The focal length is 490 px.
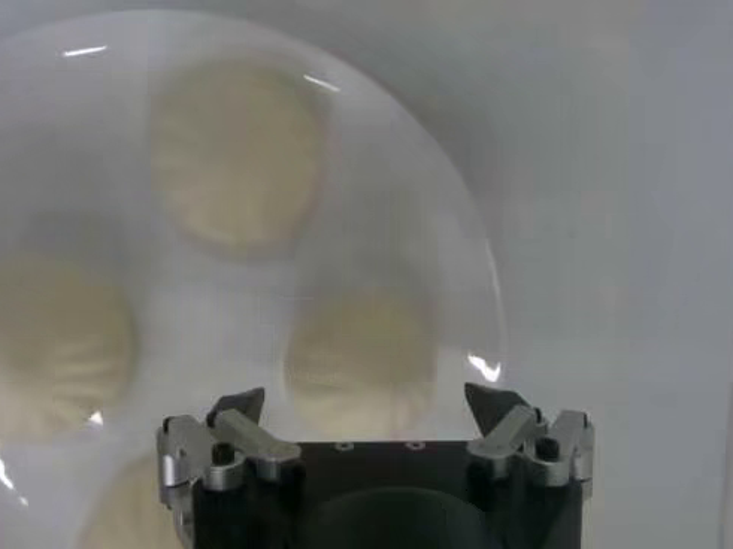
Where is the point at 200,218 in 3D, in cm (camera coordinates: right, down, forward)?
(-8.1, -2.7, 23.6)

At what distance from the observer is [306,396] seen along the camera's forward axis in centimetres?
25.7

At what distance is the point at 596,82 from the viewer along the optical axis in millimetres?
306

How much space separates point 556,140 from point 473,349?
0.136 m

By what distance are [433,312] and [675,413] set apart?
20.3cm

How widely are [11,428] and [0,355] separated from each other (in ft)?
0.116

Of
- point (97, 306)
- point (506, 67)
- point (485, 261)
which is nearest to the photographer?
point (97, 306)

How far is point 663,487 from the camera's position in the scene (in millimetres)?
341

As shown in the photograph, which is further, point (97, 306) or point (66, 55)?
point (97, 306)

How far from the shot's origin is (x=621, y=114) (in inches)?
12.30

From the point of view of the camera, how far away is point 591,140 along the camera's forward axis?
1.007ft

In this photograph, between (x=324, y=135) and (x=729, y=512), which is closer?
(x=324, y=135)

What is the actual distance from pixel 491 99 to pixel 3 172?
0.249 m

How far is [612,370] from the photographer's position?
32.2 centimetres

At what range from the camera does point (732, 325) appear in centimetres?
34.9

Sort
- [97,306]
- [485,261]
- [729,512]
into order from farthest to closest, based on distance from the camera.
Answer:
[729,512], [485,261], [97,306]

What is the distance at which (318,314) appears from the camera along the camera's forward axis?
25.6 centimetres

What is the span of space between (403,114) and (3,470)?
0.829ft

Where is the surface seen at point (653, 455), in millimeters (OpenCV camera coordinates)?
(194, 123, 337)

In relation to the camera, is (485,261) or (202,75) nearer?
(202,75)

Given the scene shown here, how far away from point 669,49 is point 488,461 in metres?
0.304

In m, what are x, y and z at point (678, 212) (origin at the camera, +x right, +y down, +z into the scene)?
(0.203, -0.040, 0.329)

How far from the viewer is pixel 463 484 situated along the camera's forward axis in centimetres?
14.7
